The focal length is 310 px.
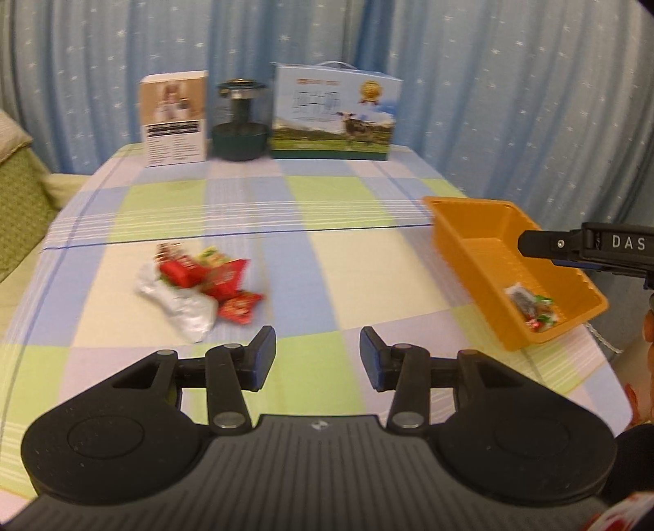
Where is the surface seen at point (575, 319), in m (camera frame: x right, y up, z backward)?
(0.305, -0.073, -0.263)

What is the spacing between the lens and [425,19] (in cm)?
61.5

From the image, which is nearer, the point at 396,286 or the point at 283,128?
the point at 396,286

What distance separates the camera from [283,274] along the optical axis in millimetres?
367

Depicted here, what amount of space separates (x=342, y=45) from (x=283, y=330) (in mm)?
710

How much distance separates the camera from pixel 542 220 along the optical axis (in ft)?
3.166

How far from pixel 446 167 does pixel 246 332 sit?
0.866 metres

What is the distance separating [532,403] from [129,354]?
31.5cm

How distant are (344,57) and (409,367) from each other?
0.800 m

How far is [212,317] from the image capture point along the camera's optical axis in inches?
11.45

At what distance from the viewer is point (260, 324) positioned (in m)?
0.307

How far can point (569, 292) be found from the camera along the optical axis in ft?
1.145

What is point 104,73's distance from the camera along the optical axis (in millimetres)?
715

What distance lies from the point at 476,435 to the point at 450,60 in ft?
3.072

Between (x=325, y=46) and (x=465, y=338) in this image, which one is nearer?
(x=465, y=338)

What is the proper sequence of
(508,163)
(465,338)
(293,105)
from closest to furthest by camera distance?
1. (465,338)
2. (293,105)
3. (508,163)

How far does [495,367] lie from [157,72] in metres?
1.069

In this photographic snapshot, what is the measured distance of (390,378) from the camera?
9.6 centimetres

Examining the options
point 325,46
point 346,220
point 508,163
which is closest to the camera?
point 346,220

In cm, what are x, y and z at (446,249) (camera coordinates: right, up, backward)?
(18.2, 1.3, -41.2)

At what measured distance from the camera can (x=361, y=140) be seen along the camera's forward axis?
2.136 ft

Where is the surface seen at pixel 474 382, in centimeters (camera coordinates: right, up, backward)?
(4.4, -3.5, -7.3)

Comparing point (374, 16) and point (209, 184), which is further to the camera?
point (374, 16)
